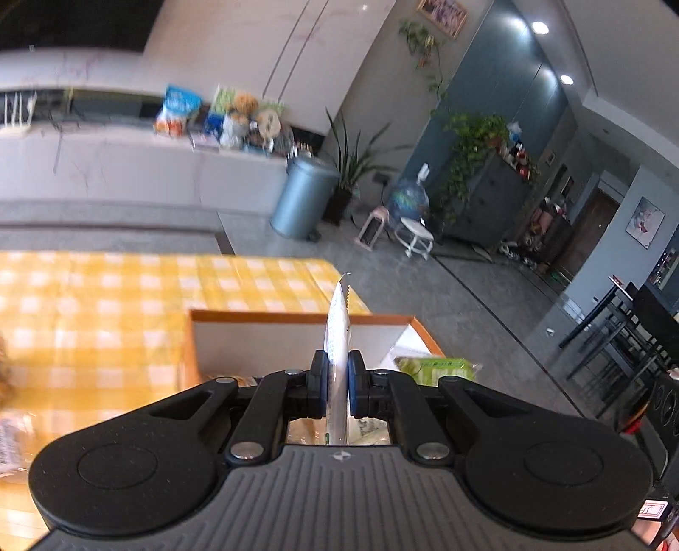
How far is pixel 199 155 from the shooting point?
125.5 centimetres

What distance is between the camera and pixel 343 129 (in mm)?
1805

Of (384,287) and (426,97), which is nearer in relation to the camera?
(384,287)

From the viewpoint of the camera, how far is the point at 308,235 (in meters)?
1.64

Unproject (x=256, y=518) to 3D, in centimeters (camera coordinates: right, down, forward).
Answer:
(-1.5, 4.1, 4.3)

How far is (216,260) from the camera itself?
506 mm

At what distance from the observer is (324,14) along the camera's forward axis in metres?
1.23

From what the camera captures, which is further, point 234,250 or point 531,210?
point 531,210

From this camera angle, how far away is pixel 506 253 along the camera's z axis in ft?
11.85

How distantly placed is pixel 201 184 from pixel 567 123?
4168 mm

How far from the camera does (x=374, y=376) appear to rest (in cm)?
10.9

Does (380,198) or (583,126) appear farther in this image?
(583,126)

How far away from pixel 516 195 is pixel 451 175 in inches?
36.81

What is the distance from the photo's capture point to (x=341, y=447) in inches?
2.46

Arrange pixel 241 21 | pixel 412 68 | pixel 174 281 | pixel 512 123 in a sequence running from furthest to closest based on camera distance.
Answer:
pixel 512 123 → pixel 412 68 → pixel 241 21 → pixel 174 281

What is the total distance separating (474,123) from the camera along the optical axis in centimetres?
211.6

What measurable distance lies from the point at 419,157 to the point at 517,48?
148.9 cm

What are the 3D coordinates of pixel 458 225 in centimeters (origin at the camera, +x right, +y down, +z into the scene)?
(101.5, -50.5, 258.9)

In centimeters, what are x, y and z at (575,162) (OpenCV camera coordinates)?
(342.8, -177.2, 344.5)

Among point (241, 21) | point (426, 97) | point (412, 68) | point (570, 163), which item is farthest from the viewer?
point (570, 163)

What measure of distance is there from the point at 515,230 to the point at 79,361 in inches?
179.05

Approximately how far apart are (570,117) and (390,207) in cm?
307.1

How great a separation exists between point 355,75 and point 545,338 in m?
2.31
